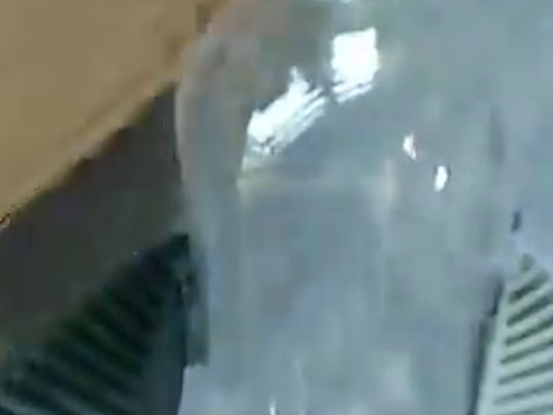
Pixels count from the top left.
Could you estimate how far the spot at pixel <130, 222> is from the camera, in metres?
Approximately 0.204 metres.
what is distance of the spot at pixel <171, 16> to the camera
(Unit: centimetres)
Approximately 19.1 centimetres.
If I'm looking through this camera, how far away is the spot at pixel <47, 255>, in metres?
Approximately 0.205 metres.
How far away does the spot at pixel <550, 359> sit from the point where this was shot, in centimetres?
Approximately 10.1 centimetres.
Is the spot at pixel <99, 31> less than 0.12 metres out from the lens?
No.
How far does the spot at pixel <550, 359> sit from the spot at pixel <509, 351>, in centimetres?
Approximately 0.4 centimetres.
